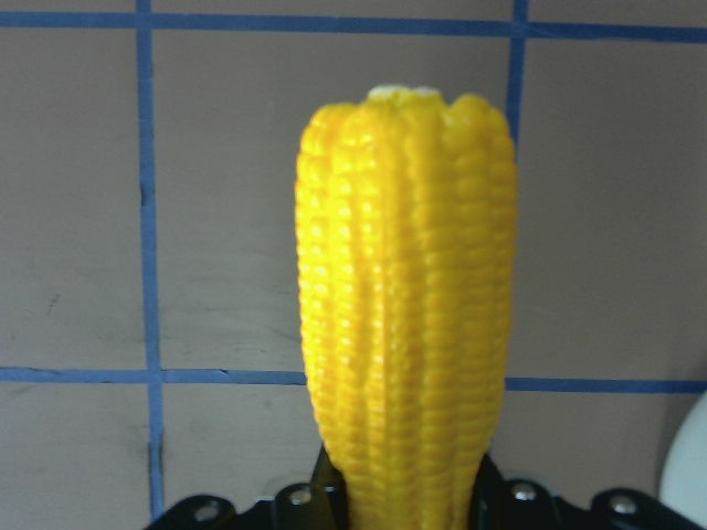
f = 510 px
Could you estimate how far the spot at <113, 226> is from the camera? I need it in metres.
0.335 metres.

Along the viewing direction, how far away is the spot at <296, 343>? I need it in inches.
13.7 inches.

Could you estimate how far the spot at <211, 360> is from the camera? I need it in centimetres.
35.1 centimetres.

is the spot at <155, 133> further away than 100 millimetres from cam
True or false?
True.

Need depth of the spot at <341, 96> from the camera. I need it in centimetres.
32.1 centimetres.

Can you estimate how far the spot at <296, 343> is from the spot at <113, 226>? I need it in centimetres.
14.3 centimetres.

